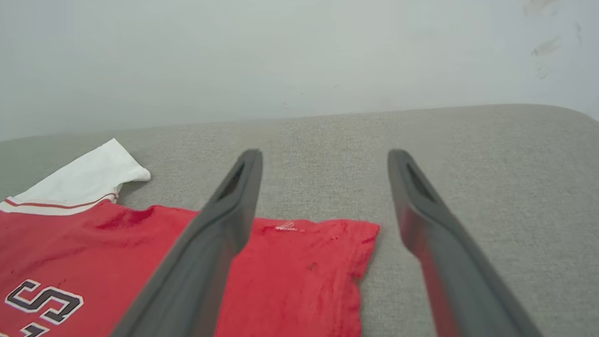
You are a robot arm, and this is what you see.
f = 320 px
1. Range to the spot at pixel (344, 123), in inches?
Around 17.2 in.
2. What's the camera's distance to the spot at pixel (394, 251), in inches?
Around 10.0 in.
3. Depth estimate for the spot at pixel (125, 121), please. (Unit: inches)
Around 28.6 in.
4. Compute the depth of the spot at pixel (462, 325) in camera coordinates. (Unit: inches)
Around 2.3 in.
